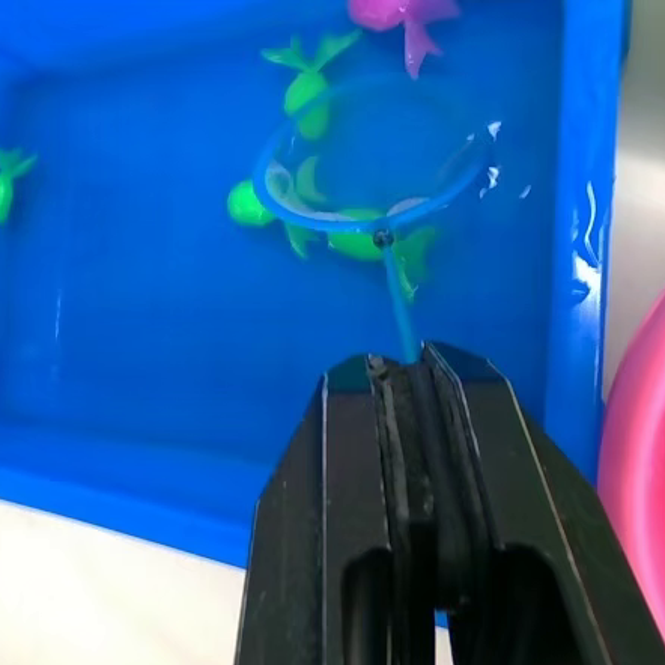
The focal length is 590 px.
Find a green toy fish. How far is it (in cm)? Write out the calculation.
Pixel: (12, 166)
Edges: (1, 223), (13, 149)
Apparent size = √((13 − 1)² + (223 − 149)²) = 75 px
Actual size ≈ 3.3 cm
Distance = focal length × actual size ÷ apparent size = 590 × 3.3 ÷ 75 = 26.0 cm
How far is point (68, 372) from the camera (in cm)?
23.9
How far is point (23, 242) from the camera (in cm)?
25.1
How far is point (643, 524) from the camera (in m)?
0.091
